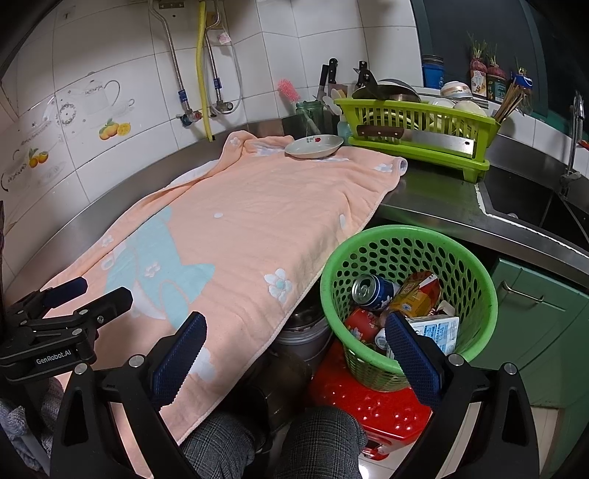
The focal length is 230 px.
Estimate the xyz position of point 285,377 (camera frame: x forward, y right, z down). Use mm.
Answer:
(712, -31, 452)

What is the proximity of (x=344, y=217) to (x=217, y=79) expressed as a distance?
0.64 metres

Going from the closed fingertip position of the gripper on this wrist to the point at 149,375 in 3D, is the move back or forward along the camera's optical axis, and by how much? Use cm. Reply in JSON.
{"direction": "back", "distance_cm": 7.2}

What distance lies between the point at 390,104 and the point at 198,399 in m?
0.64

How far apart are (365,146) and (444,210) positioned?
28.8 centimetres

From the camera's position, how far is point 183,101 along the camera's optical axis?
524 mm

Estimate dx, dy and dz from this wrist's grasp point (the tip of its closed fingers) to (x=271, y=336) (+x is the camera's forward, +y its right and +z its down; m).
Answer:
(0.132, -0.028, 0.068)

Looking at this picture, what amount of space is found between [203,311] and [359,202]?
12.59 inches

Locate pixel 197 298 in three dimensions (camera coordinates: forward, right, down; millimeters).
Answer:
(271, -125, 62)

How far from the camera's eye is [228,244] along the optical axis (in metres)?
0.35

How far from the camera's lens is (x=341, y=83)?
0.69 m

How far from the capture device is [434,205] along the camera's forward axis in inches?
14.33

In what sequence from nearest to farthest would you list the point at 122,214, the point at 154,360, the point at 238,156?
the point at 154,360 < the point at 122,214 < the point at 238,156

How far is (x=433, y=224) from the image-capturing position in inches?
13.66

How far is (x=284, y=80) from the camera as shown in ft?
2.02

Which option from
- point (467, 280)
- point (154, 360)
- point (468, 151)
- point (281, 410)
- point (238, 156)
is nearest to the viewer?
point (154, 360)

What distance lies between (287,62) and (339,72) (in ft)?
0.66

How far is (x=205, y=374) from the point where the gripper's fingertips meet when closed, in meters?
0.15

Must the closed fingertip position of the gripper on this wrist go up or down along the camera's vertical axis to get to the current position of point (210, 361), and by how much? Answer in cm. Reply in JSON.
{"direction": "down", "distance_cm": 8.0}

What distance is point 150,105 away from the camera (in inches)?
18.20

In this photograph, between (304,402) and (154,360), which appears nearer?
(154,360)

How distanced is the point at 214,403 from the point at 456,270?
41.7cm

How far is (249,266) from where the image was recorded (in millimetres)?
301

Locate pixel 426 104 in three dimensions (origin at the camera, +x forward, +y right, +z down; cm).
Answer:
(36.7, 30.1, -33.0)

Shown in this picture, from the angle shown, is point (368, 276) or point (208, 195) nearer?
point (368, 276)

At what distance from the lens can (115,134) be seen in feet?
1.35

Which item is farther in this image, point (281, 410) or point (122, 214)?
point (281, 410)
